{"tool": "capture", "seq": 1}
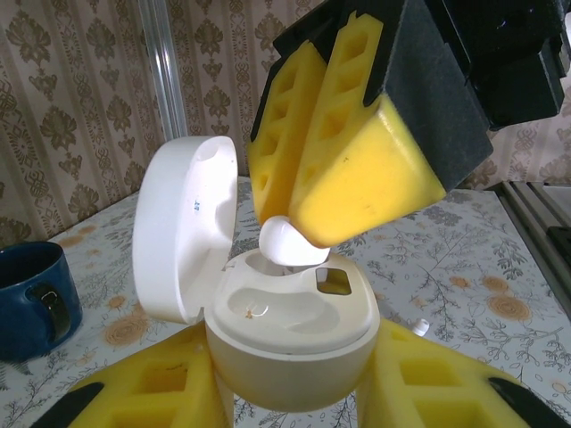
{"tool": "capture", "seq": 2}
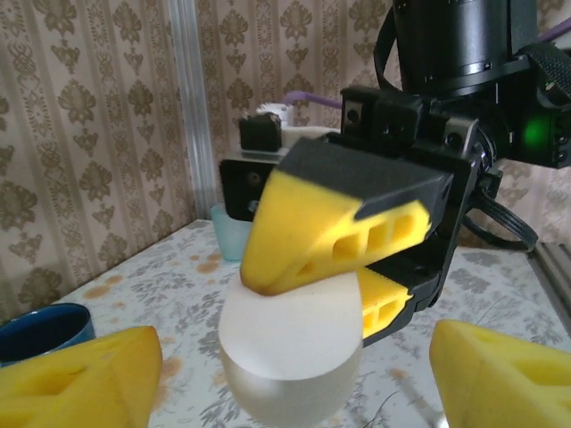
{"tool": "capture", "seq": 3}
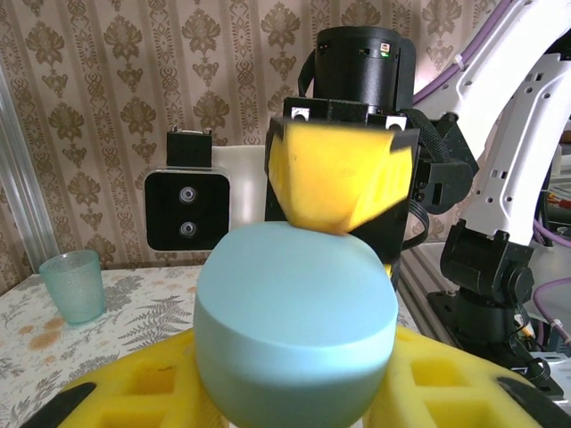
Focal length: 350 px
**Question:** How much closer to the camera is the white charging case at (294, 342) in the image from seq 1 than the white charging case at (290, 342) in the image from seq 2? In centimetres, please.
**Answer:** 2.7 cm.

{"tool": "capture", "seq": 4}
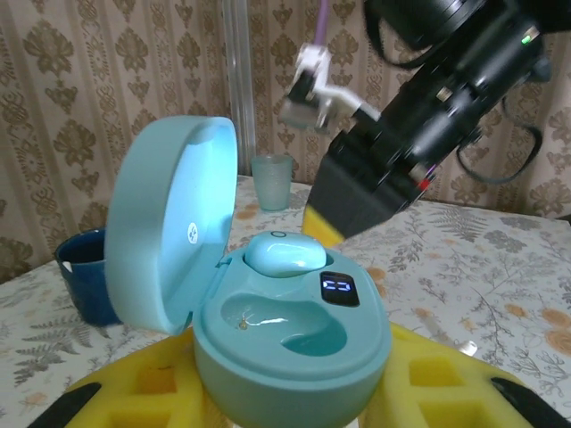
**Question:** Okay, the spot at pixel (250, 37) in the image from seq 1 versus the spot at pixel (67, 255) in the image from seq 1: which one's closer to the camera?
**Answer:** The spot at pixel (67, 255) in the image from seq 1.

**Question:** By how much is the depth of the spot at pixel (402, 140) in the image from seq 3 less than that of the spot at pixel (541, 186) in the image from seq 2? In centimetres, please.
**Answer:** 52.1 cm.

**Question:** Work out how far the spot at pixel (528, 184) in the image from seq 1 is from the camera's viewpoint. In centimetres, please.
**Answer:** 66.3 cm.

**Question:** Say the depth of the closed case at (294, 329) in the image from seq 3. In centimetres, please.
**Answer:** 5.6 cm.

